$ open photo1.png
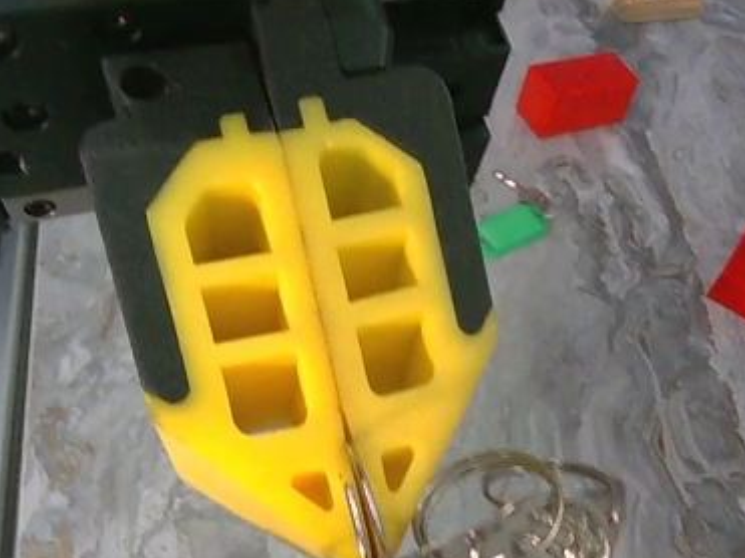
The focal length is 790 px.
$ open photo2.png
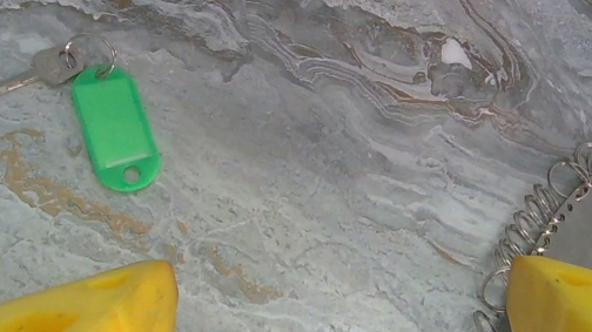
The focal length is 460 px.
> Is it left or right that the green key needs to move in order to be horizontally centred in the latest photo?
Right
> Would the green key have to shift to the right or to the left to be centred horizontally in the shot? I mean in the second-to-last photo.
Left
